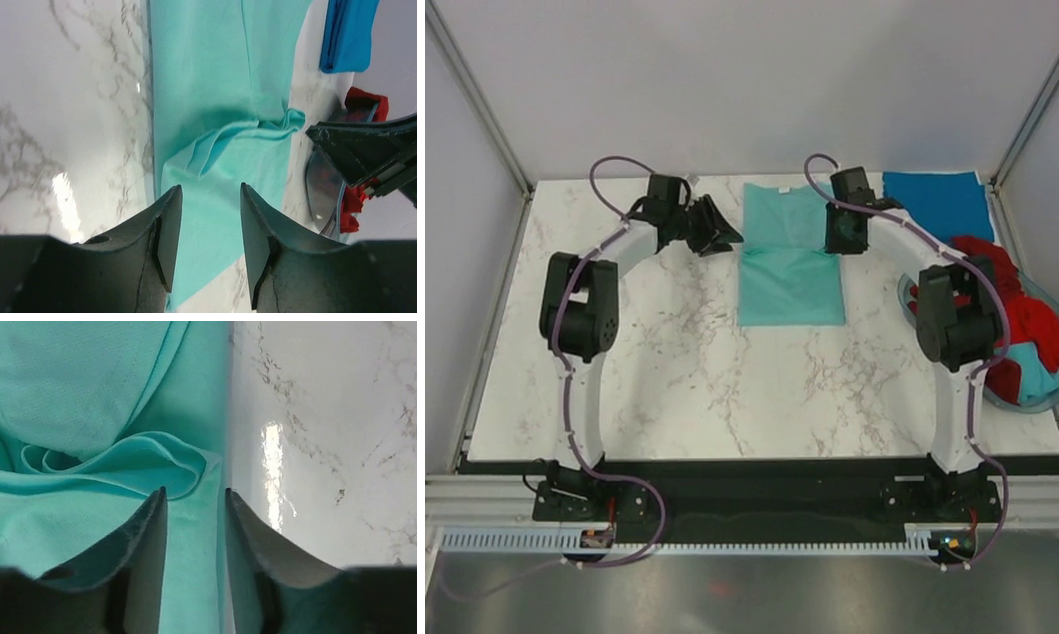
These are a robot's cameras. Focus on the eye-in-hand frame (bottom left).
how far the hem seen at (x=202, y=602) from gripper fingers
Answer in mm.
79
